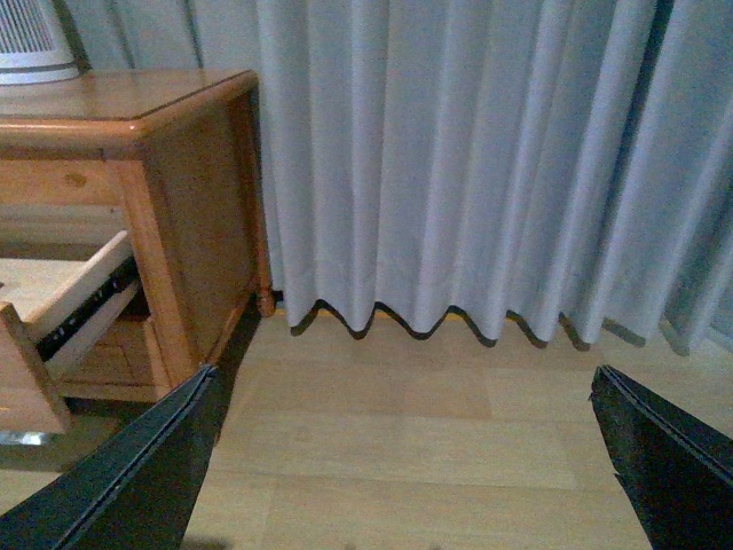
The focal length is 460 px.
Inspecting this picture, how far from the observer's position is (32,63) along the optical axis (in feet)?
2.14

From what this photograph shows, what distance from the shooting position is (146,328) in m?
0.57

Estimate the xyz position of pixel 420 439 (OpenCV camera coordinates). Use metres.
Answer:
(0.088, 0.260, 0.744)

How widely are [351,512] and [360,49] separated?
675 mm

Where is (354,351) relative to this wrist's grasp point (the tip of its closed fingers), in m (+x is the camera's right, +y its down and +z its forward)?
(-0.033, 0.121, 0.826)

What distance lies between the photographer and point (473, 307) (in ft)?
3.07

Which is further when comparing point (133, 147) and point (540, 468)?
point (540, 468)

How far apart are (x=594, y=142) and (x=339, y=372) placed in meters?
0.59

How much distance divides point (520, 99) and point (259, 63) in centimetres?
41.6

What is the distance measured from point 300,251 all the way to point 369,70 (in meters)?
0.35

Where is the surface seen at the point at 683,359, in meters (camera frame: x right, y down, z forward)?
(0.640, 0.159, 0.914)

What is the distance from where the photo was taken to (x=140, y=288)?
0.56 metres

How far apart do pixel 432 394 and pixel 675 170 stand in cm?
58.8

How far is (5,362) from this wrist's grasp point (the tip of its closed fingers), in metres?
0.41

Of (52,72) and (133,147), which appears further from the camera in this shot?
(52,72)

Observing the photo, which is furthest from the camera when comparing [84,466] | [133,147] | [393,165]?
[393,165]

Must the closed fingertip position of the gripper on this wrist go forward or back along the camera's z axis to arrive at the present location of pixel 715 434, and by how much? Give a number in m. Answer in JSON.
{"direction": "back", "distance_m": 0.024}

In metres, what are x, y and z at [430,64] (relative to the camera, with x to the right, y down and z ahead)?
(0.099, -0.338, 0.711)

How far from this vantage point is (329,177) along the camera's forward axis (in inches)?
32.14

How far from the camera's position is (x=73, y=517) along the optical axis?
0.06 meters

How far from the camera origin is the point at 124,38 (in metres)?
0.76

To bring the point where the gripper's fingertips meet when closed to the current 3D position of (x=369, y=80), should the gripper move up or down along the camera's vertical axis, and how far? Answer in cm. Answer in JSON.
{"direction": "up", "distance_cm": 33.1}

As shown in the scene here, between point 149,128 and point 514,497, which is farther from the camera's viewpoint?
point 514,497

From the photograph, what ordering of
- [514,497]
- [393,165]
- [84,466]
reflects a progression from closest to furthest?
[84,466], [514,497], [393,165]

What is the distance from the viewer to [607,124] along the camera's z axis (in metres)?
0.69

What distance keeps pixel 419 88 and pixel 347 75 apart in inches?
4.66

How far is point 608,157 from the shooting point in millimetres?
751
